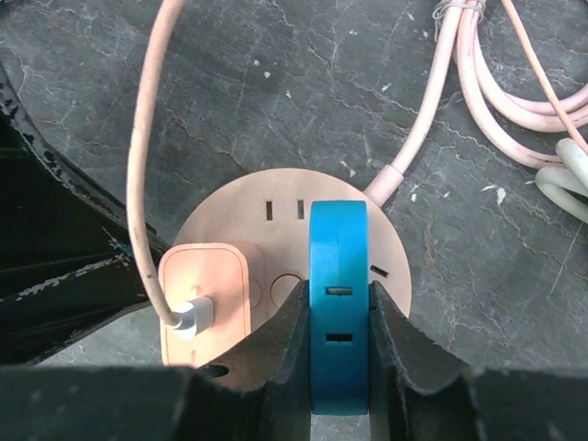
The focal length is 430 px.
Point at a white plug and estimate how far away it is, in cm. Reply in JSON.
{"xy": [195, 311], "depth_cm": 13.1}
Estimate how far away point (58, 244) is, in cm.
12.1
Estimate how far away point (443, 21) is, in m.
0.198
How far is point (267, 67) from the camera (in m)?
0.201
